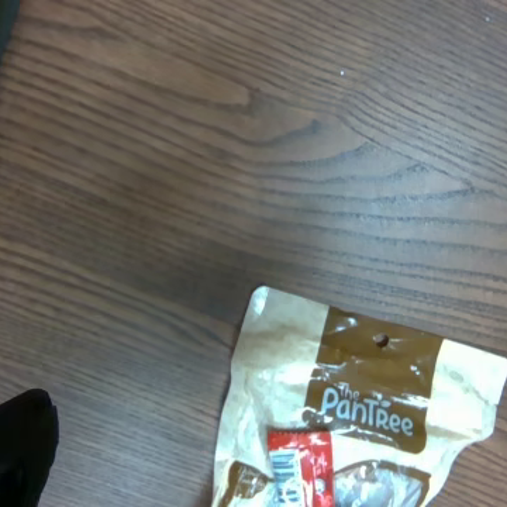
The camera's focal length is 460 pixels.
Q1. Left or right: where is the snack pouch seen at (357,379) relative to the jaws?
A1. right

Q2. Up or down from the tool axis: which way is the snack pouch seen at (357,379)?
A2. down

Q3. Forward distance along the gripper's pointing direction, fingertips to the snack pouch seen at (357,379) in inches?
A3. 4.9 in

